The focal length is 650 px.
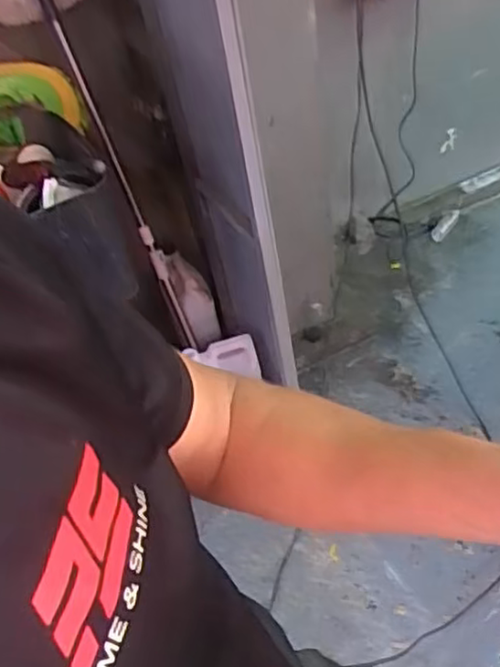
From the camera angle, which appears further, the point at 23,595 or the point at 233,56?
the point at 233,56

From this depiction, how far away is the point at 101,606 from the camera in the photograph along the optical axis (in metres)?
0.210

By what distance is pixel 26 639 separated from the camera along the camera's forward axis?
0.188 meters

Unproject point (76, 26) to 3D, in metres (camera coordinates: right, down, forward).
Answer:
(-0.332, -0.595, 1.550)

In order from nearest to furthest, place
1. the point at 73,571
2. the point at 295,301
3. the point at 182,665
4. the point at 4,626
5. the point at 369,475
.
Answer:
the point at 4,626
the point at 73,571
the point at 182,665
the point at 369,475
the point at 295,301

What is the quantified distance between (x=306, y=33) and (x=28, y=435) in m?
1.350

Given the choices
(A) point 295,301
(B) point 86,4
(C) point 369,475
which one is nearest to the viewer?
(C) point 369,475

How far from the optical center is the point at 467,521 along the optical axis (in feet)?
0.947

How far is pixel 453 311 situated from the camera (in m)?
1.905

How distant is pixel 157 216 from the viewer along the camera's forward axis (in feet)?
5.724

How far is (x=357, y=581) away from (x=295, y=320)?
0.767 meters

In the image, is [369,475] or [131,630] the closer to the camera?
[131,630]

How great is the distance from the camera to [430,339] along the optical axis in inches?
72.80

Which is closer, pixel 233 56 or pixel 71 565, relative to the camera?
pixel 71 565

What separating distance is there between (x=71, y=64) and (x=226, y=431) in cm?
117.0

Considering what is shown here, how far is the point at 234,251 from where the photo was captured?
146.0 cm

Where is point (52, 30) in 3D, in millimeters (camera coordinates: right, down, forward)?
(-331, -510, 1355)

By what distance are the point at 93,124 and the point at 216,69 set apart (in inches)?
14.11

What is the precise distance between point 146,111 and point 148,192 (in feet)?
0.648

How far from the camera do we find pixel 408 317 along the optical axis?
193.8 centimetres

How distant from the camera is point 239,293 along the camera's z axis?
1537 mm

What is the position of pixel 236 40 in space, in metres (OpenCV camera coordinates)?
(-0.008, -0.419, 1.093)

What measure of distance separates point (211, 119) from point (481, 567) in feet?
3.466
